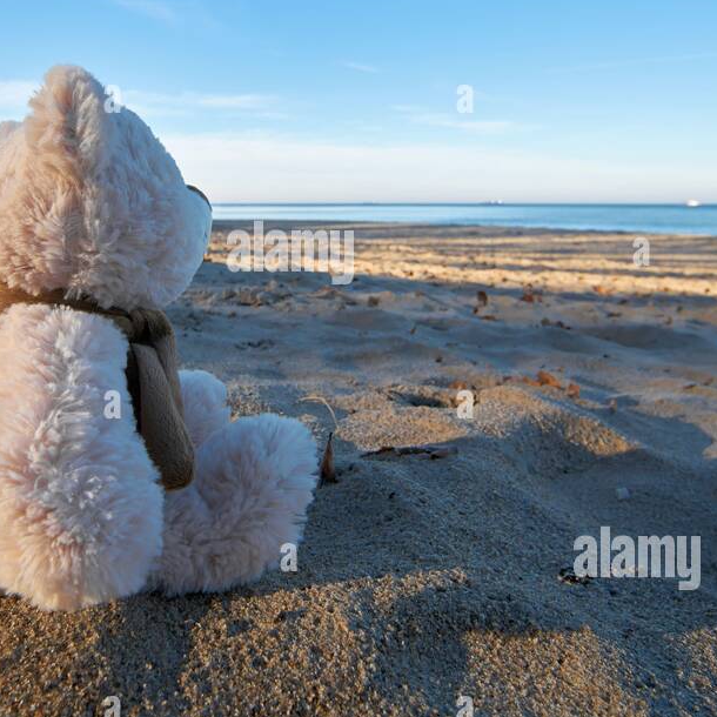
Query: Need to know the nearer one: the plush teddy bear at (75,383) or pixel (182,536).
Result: plush teddy bear at (75,383)
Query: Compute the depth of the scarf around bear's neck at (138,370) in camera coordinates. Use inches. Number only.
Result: 16.7
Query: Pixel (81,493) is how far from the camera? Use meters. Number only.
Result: 0.374
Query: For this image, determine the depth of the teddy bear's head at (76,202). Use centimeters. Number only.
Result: 41.5
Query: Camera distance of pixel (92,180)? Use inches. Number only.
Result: 16.2
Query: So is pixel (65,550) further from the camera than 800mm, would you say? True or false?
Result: False
